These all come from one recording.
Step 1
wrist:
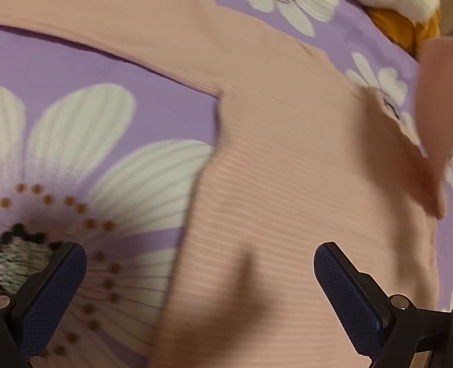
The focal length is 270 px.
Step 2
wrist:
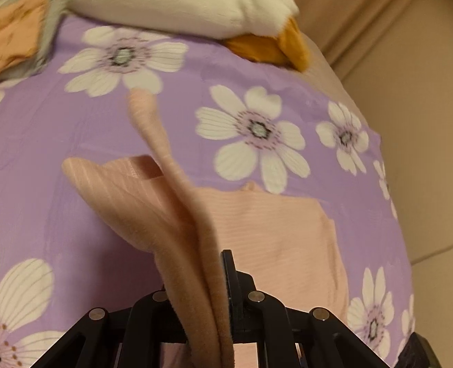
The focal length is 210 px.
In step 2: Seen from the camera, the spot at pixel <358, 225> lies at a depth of 15 in.
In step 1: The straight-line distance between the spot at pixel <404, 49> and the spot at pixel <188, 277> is 25 in.
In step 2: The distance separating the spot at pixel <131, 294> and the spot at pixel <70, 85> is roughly 13 in.
